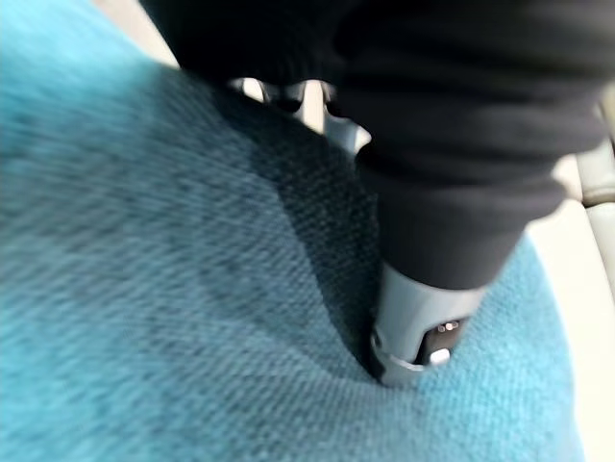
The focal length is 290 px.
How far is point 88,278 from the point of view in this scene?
65mm

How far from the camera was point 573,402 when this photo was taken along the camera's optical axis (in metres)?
0.102

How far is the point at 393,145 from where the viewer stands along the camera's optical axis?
0.057 meters

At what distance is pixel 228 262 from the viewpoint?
79 mm

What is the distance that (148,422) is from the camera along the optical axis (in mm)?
60

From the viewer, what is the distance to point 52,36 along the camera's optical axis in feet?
0.264

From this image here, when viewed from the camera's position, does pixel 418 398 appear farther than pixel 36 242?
Yes

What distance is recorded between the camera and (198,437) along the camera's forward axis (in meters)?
0.063

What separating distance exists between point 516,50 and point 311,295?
0.071 metres

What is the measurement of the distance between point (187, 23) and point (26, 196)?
2.20 inches

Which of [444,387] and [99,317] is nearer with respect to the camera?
[99,317]

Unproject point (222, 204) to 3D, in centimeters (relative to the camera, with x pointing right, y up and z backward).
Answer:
(-2.7, 1.0, -8.3)

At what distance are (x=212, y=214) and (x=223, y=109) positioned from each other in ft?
0.122

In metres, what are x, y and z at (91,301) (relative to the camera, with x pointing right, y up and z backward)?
(-0.049, -0.014, -0.064)

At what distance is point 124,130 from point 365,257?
80 millimetres

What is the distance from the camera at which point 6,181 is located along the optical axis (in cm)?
6.6

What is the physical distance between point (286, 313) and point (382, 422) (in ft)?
0.130

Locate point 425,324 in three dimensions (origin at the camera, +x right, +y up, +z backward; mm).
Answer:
(28, -22, -74)

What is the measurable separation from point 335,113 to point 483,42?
0.087 metres

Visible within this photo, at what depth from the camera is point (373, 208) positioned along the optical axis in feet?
0.333
